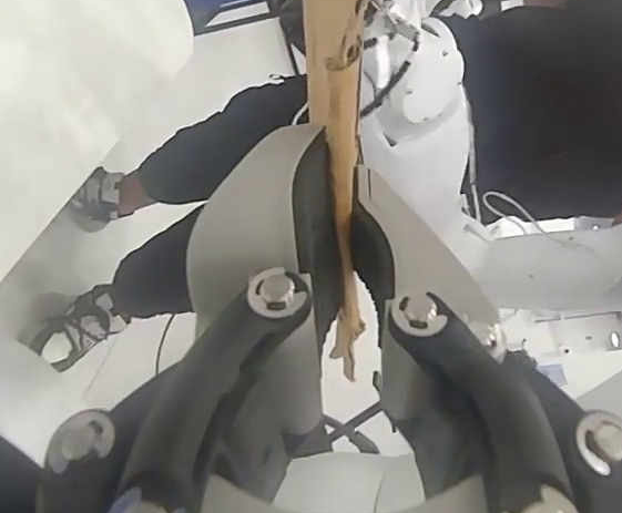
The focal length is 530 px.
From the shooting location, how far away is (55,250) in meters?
1.317

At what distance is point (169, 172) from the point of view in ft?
3.831

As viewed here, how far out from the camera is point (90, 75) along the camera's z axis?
1.443 ft

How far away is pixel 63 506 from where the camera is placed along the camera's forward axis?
74 mm

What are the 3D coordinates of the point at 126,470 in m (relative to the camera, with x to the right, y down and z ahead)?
(-0.024, 0.028, 0.075)

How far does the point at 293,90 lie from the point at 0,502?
0.768 m

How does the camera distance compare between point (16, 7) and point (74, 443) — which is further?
point (16, 7)

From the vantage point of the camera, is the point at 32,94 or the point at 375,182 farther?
the point at 32,94

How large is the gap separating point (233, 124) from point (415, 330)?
1.006m

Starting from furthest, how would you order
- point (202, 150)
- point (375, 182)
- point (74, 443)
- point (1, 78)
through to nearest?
point (202, 150), point (1, 78), point (375, 182), point (74, 443)

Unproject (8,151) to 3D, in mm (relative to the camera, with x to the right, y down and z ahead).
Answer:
(-201, -69, 355)

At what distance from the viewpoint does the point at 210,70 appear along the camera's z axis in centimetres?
228.8

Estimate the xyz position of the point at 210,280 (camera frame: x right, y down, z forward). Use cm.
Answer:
(-1.9, 0.4, 10.3)

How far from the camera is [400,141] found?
495 mm

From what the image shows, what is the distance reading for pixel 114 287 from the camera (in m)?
1.239

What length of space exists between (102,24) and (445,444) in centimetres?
49.0

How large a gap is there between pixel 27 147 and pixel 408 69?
0.287m

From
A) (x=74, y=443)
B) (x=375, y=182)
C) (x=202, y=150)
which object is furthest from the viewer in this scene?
(x=202, y=150)

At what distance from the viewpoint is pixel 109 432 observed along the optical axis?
0.263 feet

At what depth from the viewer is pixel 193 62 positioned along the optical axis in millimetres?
2136

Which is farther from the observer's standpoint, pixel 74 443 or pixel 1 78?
pixel 1 78

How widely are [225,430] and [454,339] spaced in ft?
0.123

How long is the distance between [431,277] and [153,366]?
1687 millimetres
